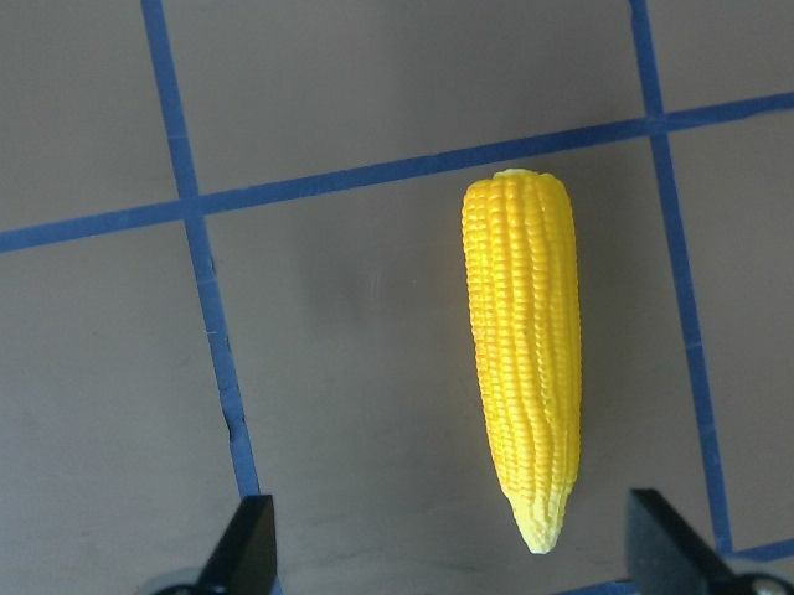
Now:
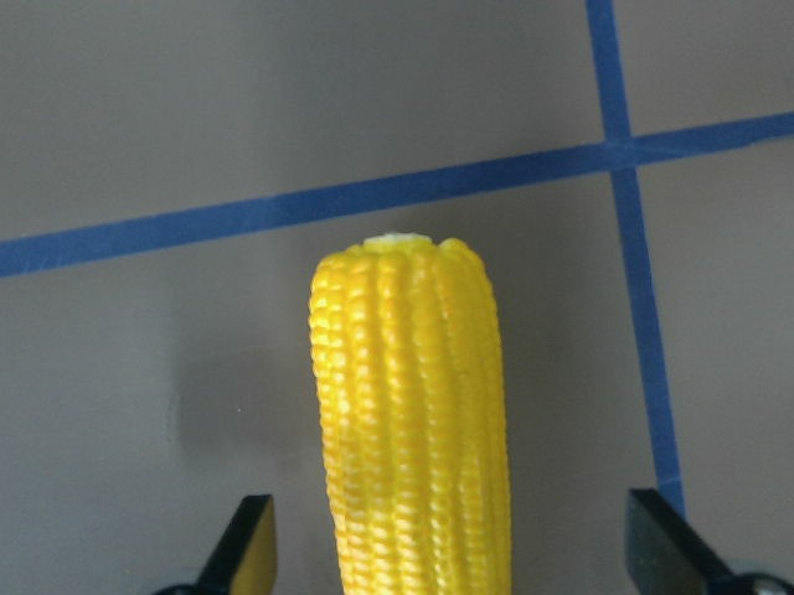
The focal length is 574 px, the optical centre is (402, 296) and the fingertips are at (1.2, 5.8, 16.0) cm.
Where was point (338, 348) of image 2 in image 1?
[482, 229]
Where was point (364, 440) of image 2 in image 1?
[496, 279]
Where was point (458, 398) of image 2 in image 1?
[550, 255]
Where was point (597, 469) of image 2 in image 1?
[642, 334]
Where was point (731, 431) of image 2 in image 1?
[738, 314]
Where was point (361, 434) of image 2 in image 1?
[495, 276]
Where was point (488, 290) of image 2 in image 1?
[567, 201]
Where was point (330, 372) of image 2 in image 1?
[477, 244]
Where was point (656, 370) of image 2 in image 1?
[683, 268]
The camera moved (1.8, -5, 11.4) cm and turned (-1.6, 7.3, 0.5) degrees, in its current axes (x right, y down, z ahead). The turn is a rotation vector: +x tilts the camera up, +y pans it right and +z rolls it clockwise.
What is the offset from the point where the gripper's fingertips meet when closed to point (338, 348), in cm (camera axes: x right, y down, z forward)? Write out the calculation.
In image 1: (482, 229)
Lens distortion: small
Corrected for the turn = (482, 229) rotated by (1.6, -7.3, -0.5) degrees = (408, 213)
Parallax in y = 213 - 348 = -135 px
Pixels from centre = 213 - 296 = -83 px
Depth = (focal length × move down - pixels from centre × move ahead) / parallax = (574 × (-5) - (-83) × 11.4) / (-135) = (-2870 - (-946.2)) / (-135) = -1923.8 / (-135) = 14.3 cm
Right of the camera = (x - centre x) × depth / focal length = (338 - 402) × 14.3 / 574 = -1.6 cm
Down from the camera = (y - centre y) × depth / focal length = (348 - 296) × 14.3 / 574 = 1.3 cm
Offset = (right, down, depth) - fingertips = (-1.6, 1.3, 14.3) - (1.2, 5.8, 16.0) = (-2.8, -4.5, -1.7) cm
Is that point where the fingertips would close? no
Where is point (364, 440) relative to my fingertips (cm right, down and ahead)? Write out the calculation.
In image 1: (496, 279)
Lens distortion: small
Corrected for the turn = (496, 279) rotated by (1.6, -7.3, -0.5) degrees = (422, 263)
Parallax in y = 263 - 440 = -177 px
Pixels from centre = 263 - 296 = -33 px
Depth = (focal length × move down - pixels from centre × move ahead) / parallax = (574 × (-5) - (-33) × 11.4) / (-177) = (-2870 - (-376.2)) / (-177) = -2493.8 / (-177) = 14.1 cm
Right of the camera = (x - centre x) × depth / focal length = (364 - 402) × 14.1 / 574 = -0.9 cm
Down from the camera = (y - centre y) × depth / focal length = (440 - 296) × 14.1 / 574 = 3.5 cm
Offset = (right, down, depth) - fingertips = (-0.9, 3.5, 14.1) - (1.2, 5.8, 16.0) = (-2.1, -2.3, -1.9) cm
Is that point where the fingertips would close? no
